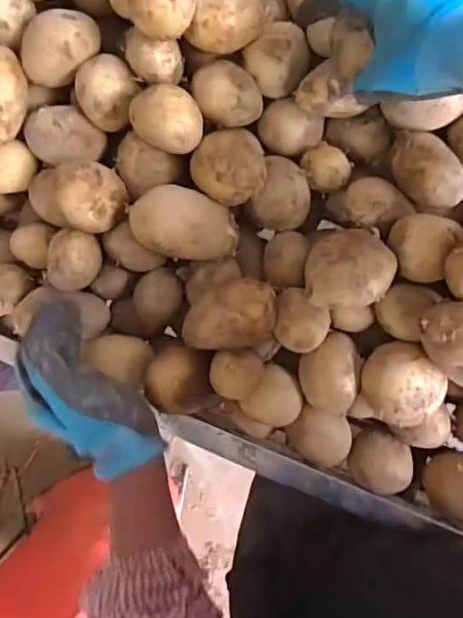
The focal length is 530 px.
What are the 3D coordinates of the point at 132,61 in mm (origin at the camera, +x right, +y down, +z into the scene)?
(-93, -233, 466)

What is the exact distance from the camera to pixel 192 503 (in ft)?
4.736

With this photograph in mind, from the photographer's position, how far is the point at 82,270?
1.613 feet

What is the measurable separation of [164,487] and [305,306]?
0.193 metres

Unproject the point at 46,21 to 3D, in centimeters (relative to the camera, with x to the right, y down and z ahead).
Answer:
(-17.2, -26.8, 45.4)

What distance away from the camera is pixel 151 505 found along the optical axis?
44.6 centimetres

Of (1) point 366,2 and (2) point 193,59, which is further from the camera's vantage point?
(2) point 193,59

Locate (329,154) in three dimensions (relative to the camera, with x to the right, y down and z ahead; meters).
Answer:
(0.093, -0.151, 0.496)

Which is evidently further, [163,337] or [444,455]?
[163,337]

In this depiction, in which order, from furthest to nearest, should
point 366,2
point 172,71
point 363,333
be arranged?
1. point 363,333
2. point 172,71
3. point 366,2

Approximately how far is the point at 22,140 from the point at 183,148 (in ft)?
0.628

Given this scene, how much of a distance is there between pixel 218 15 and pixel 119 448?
0.369 metres

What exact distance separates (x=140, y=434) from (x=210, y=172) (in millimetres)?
225

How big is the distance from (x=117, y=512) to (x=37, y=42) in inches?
16.45

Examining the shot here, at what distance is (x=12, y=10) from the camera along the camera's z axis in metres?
0.479

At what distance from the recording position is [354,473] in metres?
0.536

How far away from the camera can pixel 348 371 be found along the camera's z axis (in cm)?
48.7

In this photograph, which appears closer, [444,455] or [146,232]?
[146,232]

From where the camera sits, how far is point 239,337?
452mm

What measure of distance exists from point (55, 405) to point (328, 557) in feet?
0.895

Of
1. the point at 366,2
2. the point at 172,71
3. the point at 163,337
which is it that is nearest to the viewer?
the point at 366,2

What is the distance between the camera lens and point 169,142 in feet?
1.467

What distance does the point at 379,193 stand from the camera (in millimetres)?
485
